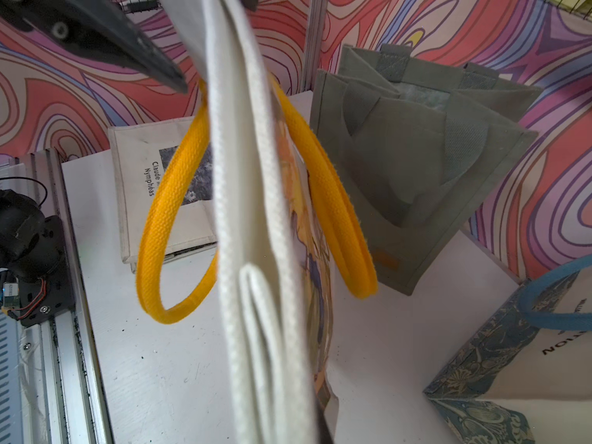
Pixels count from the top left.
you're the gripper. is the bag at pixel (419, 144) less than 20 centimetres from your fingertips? No
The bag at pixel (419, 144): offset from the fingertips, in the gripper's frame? Right: 16.0 centimetres, up: 3.4 centimetres, forward: 27.7 centimetres
